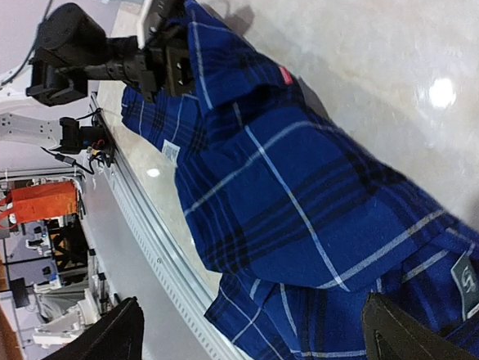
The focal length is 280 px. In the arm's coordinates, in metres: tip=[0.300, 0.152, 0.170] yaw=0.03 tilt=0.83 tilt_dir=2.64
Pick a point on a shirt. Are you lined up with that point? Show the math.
Shirt: pixel (297, 189)
Going straight down, the gripper lands at: (331, 266)
Gap right in the picture ~ -0.035 m
Gap up in the picture ~ 0.037 m
Picture right, in the arm's axes = (cos(yaw), sin(yaw)) = (cos(0.03), sin(0.03)) = (1.000, 0.030)
Picture up, in the arm's axes = (-sin(yaw), cos(yaw)) = (-0.030, 1.000)
Move = gap right * picture right + gap up * picture up = -0.035 * (1.000, 0.030) + 0.037 * (-0.030, 1.000) = (-0.036, 0.036) m
Target = tip + move = (0.300, 0.152) + (-0.036, 0.036) = (0.264, 0.188) m
Distance to move = sqrt((-0.036)**2 + 0.036**2) = 0.051 m
Lined up (within 0.02 m)? 0.051 >= 0.02, so no
